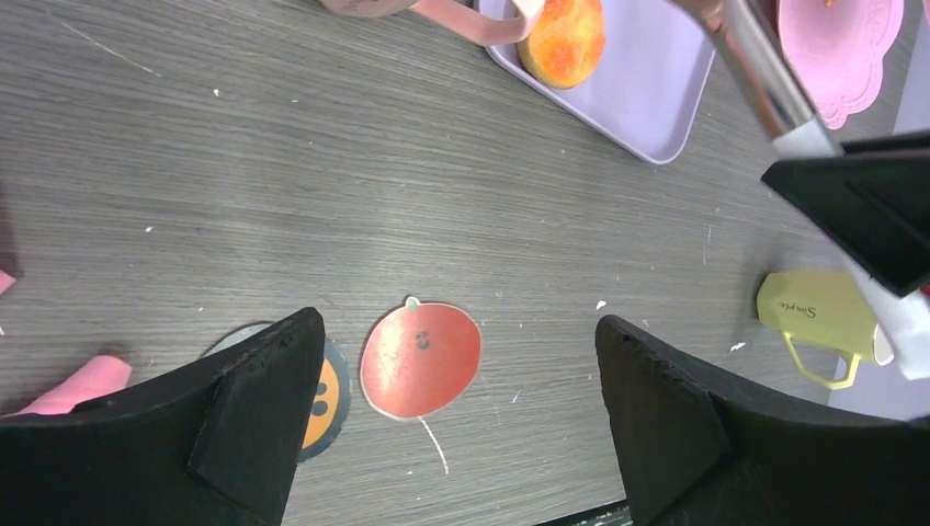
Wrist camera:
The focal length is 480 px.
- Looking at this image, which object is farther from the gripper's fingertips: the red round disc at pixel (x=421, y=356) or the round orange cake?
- The round orange cake.
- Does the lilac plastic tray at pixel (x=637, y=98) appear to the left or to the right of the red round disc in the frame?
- Right.
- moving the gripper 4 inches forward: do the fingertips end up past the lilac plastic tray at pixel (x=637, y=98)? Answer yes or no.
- No.
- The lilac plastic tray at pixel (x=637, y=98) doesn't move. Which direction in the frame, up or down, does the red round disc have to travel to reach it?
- Up.
